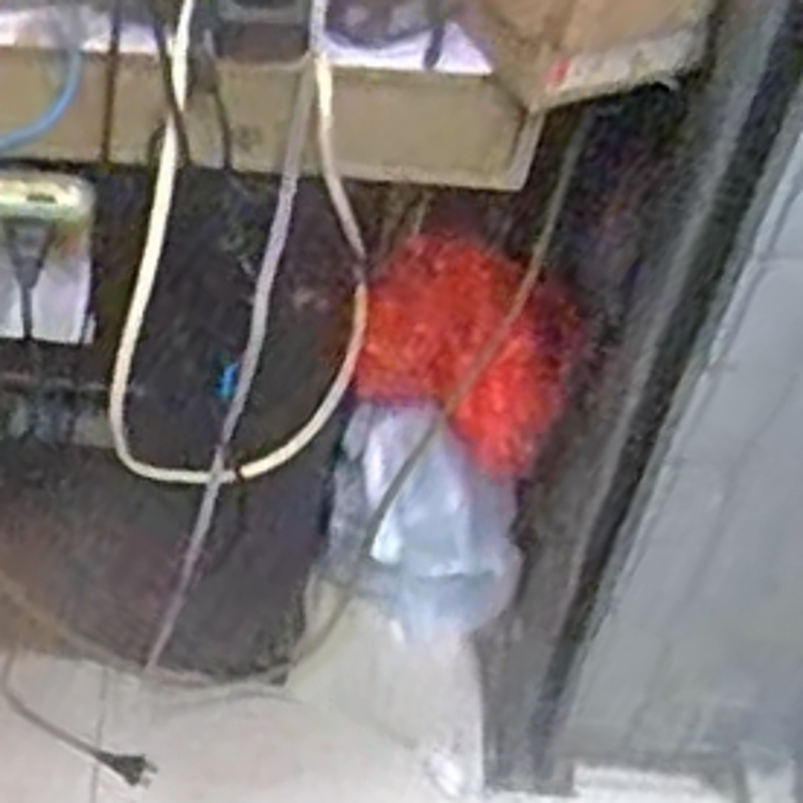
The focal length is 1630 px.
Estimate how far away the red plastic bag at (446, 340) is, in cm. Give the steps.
Edge pixels: (369, 288), (562, 400)
Actual span ≈ 17.6 cm
Span in pixels = √((562 - 369)² + (400 - 288)²) = 223 px
Depth = focal length · actual span / span in pixels = 1630 · 17.6 / 223 = 128.6 cm
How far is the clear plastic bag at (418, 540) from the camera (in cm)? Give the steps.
Edge pixels: (423, 407), (423, 638)
Actual span ≈ 19.8 cm
Span in pixels = 638 - 407 = 231 px
Depth = focal length · actual span / span in pixels = 1630 · 19.8 / 231 = 139.7 cm
